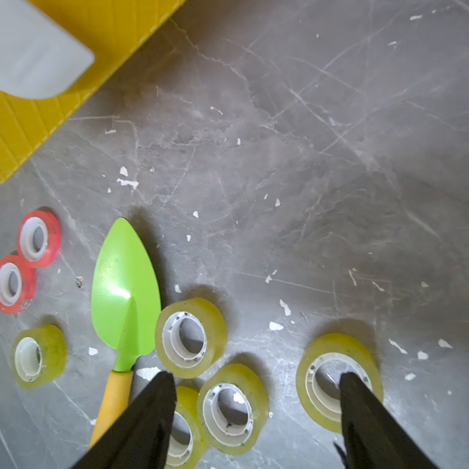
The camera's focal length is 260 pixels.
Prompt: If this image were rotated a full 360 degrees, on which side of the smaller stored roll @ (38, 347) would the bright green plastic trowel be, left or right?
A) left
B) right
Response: B) right

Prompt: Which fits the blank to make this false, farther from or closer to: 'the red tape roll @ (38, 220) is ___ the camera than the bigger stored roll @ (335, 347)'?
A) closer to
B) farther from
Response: A) closer to

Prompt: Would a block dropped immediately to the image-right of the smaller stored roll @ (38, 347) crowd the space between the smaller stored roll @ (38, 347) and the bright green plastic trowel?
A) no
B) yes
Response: B) yes

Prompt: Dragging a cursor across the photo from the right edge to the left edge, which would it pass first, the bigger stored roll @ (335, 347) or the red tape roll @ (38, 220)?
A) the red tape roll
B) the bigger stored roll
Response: B) the bigger stored roll

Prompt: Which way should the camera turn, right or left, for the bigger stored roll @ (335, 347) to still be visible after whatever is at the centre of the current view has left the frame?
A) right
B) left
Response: A) right

